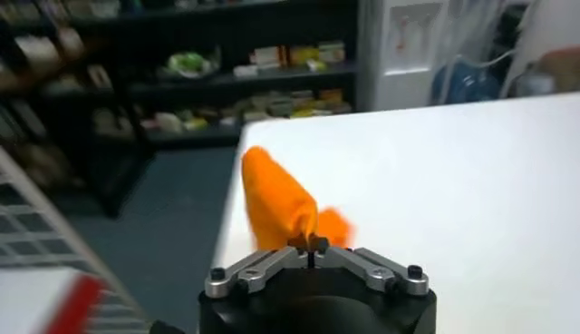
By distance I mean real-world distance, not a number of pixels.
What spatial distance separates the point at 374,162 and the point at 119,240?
144.4 cm

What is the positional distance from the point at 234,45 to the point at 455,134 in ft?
5.202

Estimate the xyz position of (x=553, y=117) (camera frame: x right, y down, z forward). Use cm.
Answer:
(48.9, -9.8, 55.3)

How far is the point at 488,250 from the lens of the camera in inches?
14.15

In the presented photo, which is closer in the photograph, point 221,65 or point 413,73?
point 413,73

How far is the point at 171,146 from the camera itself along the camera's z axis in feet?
6.769

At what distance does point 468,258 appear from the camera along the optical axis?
0.355m

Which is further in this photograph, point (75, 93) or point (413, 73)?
point (75, 93)

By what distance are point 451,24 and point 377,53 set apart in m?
0.607

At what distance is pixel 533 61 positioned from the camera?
189.1 cm

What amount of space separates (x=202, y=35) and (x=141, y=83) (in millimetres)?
458

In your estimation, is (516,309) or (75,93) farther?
(75,93)

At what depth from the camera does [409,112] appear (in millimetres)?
617

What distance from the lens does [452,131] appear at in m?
0.552

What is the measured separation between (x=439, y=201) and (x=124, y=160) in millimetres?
1899

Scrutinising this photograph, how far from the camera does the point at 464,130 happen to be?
551 millimetres

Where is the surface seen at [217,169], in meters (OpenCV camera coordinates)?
(-0.460, -0.003, 1.832)

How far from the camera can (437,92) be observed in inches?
69.22

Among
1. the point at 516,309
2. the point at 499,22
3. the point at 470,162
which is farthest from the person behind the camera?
the point at 499,22

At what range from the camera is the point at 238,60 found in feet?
6.111

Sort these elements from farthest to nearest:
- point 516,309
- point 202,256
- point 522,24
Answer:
1. point 522,24
2. point 202,256
3. point 516,309

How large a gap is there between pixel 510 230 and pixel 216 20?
179.6 cm

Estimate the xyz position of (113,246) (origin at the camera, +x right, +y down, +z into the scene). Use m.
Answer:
(-0.878, 0.375, 1.449)
